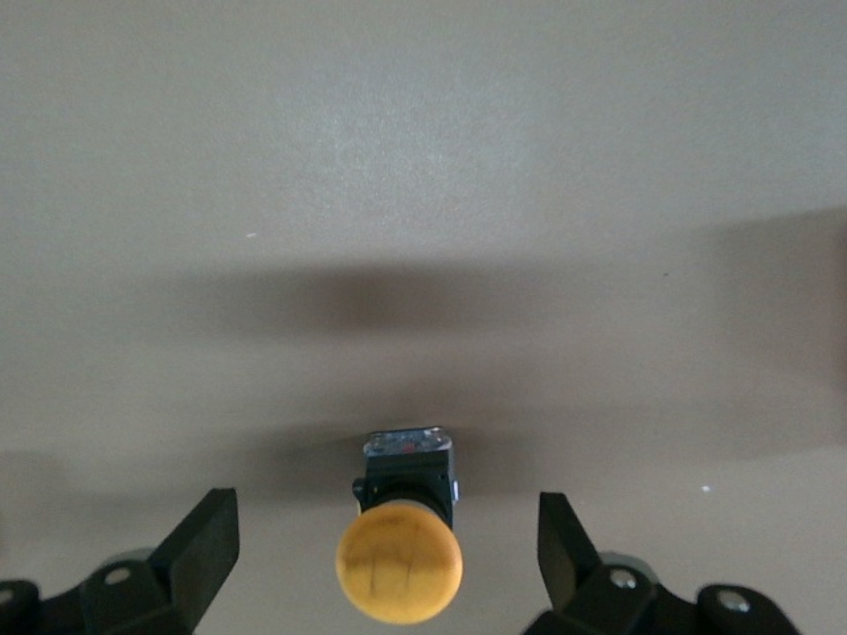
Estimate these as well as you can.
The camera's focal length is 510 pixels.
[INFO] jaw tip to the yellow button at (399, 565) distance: 2 centimeters.
